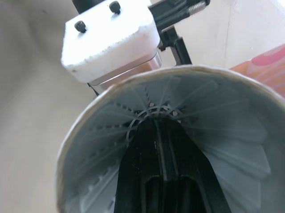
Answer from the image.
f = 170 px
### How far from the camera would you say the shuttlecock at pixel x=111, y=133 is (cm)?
Depth: 8.0 cm.

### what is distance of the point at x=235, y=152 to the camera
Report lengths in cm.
About 7.7 cm.

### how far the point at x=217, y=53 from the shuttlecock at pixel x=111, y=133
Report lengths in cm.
~29.1 cm

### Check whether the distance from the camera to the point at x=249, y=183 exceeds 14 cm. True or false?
false

